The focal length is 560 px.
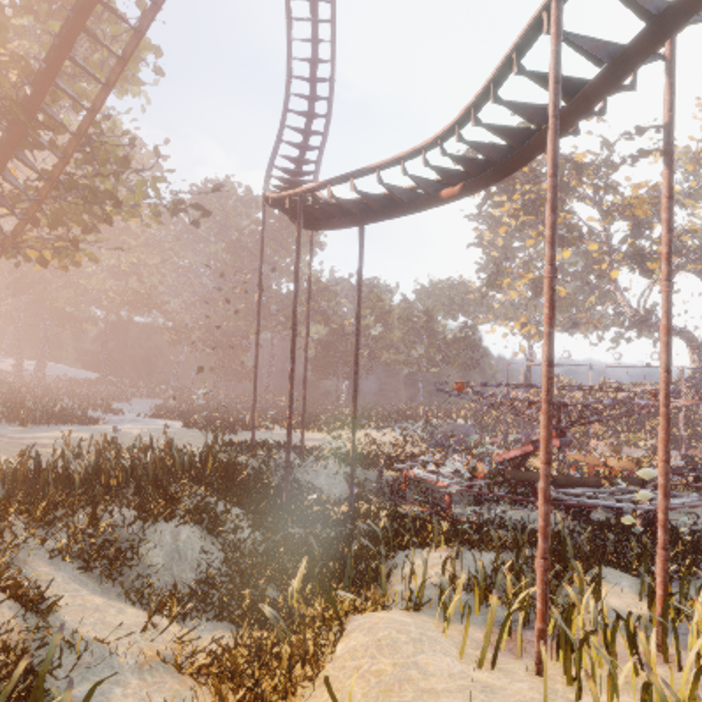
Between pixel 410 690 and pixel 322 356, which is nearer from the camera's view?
pixel 410 690

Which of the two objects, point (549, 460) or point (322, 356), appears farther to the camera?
point (322, 356)

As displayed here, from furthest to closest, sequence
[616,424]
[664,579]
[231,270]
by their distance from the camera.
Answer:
1. [231,270]
2. [616,424]
3. [664,579]

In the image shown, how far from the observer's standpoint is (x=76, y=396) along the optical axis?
58601mm

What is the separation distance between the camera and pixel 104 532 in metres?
10.8

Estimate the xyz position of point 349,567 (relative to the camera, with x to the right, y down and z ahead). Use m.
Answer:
(0.00, 4.49, 11.64)

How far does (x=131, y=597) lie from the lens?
1020 centimetres

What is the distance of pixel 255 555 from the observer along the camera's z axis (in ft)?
42.7

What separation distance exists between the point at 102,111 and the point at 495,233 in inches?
2424

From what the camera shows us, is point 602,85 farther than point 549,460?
Yes

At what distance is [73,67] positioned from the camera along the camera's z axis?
896 inches

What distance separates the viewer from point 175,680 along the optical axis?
788 centimetres

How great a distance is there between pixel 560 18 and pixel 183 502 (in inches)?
487

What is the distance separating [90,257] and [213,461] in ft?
51.1

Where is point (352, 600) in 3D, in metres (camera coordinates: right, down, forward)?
(0.06, 4.33, 9.72)

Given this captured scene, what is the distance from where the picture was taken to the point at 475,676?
7.00 m

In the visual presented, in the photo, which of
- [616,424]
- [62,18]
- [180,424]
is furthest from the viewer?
[616,424]

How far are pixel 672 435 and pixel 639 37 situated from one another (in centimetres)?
4186

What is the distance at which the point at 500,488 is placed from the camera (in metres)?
21.7

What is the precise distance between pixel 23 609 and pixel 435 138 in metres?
11.2

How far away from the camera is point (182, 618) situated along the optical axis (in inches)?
383

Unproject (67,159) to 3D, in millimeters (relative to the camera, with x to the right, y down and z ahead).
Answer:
(-8807, -6008, 18328)

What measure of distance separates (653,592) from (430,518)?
8685 mm
